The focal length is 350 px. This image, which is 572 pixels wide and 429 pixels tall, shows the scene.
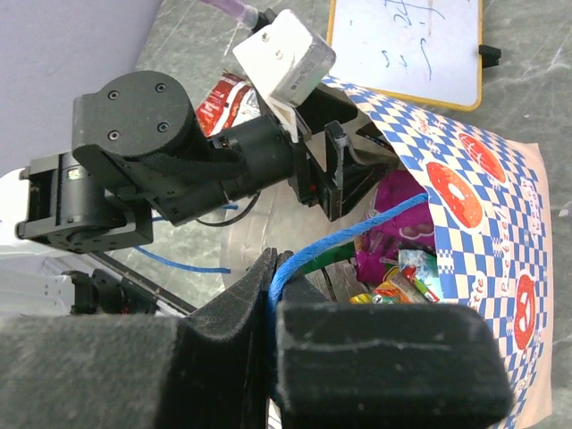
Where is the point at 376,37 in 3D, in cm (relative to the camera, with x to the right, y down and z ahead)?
(10.9, -22.8, 45.5)

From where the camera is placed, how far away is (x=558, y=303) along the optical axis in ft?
1.307

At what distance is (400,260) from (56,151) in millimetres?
803

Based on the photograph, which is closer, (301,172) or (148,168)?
(148,168)

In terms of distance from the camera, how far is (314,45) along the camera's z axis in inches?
7.63

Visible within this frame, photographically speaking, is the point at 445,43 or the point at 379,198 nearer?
the point at 379,198

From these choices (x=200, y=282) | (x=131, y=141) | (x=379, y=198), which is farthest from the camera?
(x=200, y=282)

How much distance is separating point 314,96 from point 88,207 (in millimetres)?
207

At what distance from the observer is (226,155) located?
26.2 cm

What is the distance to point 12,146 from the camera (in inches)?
28.43

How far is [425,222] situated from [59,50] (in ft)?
2.717

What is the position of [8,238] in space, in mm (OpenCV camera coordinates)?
(-204, 19, 249)

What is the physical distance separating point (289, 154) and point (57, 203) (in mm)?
173

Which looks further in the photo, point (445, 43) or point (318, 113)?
point (445, 43)

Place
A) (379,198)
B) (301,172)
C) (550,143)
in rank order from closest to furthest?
(301,172), (379,198), (550,143)

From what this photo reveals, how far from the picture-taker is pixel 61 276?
1.825 ft

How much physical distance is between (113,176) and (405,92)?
0.365 meters

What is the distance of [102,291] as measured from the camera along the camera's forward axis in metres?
0.649

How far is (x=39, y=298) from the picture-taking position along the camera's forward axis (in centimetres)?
48.9

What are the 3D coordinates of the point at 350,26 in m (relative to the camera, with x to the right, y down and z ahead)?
(0.075, -0.241, 0.452)

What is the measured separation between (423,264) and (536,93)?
11.83 inches

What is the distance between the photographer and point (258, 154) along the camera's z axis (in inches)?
10.60

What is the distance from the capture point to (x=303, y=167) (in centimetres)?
27.7
